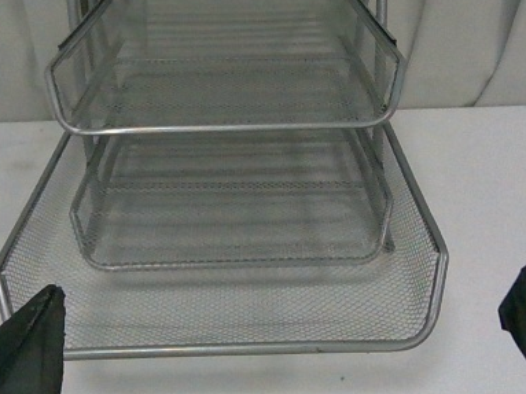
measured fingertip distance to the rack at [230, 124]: 0.273 metres
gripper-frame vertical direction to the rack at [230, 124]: down
